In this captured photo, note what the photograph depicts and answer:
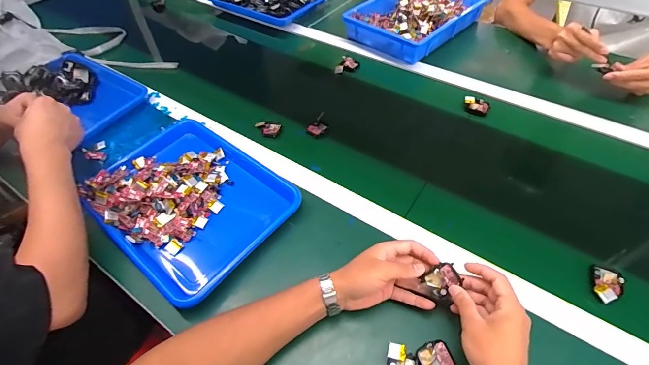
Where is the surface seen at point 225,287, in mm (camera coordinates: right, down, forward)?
(-146, 155, 498)

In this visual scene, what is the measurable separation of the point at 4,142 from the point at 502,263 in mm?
953

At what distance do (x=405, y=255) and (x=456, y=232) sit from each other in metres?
0.169

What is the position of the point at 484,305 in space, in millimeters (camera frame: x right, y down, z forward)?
(200, 154, 424)

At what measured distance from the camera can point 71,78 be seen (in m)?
0.774

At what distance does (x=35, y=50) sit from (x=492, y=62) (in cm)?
110.7

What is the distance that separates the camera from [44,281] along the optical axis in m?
0.417

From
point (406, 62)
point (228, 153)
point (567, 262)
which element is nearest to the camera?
point (567, 262)

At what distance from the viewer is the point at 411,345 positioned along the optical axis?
0.435 meters

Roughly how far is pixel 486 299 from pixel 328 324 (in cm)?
20.5

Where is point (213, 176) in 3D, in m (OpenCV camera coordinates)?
(-0.193, -0.010, 0.591)

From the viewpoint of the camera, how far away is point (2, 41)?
2.513 feet

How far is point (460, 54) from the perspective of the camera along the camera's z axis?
86.6cm

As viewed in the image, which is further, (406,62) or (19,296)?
(406,62)

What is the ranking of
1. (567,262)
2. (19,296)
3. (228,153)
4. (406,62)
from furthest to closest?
(406,62) > (228,153) > (567,262) > (19,296)

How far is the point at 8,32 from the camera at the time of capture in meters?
0.780

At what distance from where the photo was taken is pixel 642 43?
0.829 m

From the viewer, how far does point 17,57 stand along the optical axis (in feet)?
2.637

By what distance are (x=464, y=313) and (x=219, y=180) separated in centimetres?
43.0

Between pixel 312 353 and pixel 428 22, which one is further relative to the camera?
pixel 428 22

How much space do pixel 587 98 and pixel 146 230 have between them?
0.953m

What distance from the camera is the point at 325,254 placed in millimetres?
529

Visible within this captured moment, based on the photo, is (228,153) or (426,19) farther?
(426,19)
